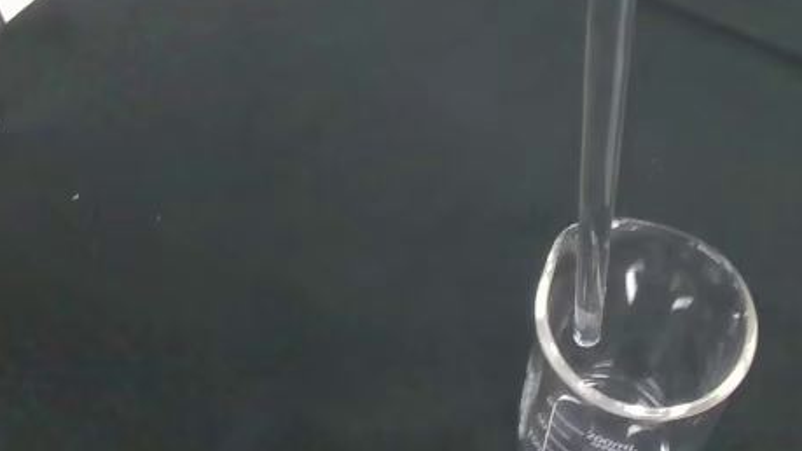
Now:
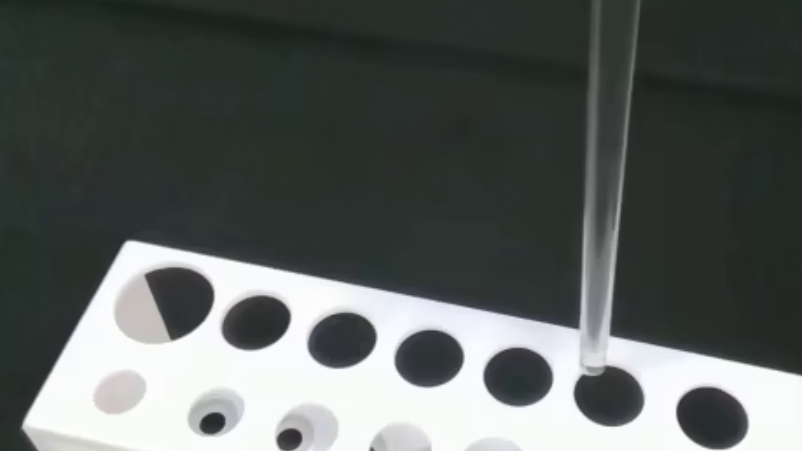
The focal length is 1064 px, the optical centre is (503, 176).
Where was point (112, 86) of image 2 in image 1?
[795, 156]
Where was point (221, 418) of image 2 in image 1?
out of view
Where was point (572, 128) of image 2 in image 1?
out of view
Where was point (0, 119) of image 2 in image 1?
[685, 162]
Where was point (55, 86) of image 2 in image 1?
[736, 140]
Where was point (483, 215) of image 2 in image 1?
out of view
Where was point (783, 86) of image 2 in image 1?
out of view
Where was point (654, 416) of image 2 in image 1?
out of view
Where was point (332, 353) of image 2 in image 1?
out of view
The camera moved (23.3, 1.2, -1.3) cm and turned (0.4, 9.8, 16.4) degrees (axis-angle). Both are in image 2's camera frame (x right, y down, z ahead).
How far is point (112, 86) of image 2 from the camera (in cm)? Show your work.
Same point in image 1: (795, 156)
Lens distortion: small
Without the rotation = (795, 156) rotated by (-0.4, -9.8, -16.4) degrees = (593, 110)
Parallax in x = 593 - 112 = 481 px
Pixels from centre = 593 - 503 = 90 px
Depth = (focal length · move right - pixels from centre · move ahead) / parallax = (1064 · 23.3 - 90 · (-1.3)) / 481 = (24791.2 - (-117)) / 481 = 24908.2 / 481 = 51.8 cm
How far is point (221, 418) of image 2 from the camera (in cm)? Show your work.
Same point in image 1: out of view, so can't triangulate
Depth ≈ 38.5 cm
